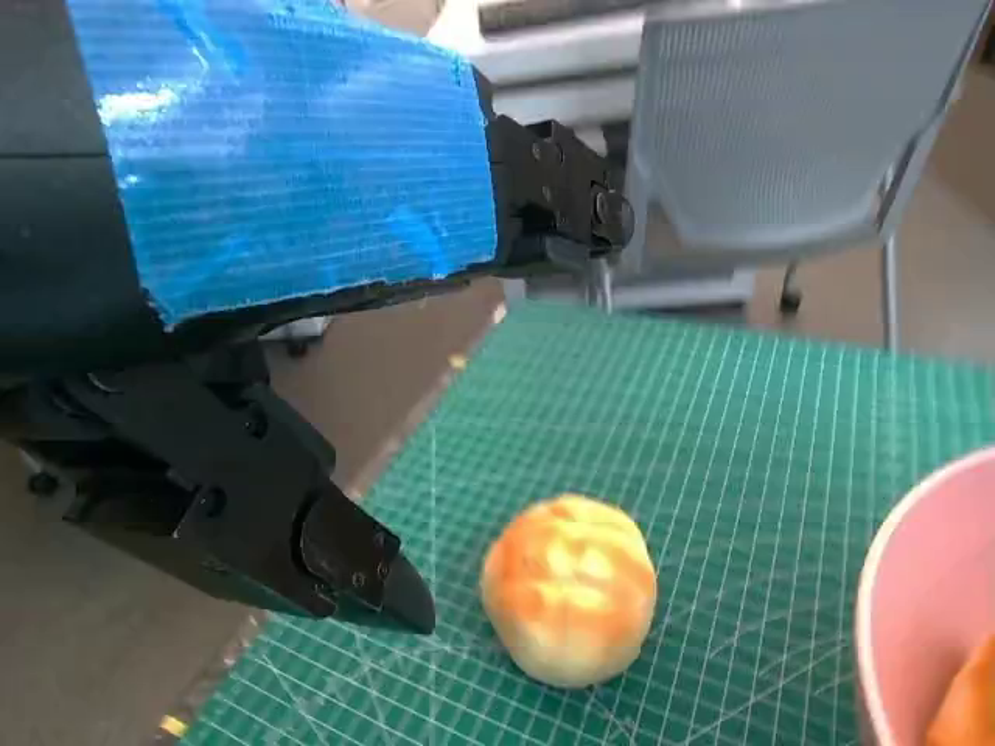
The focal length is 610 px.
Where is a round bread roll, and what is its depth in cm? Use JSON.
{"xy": [568, 578], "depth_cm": 23.6}
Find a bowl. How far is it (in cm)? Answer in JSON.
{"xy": [927, 575], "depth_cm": 20.2}
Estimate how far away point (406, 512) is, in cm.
33.1
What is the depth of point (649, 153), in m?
0.879
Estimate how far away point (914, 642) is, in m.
0.201
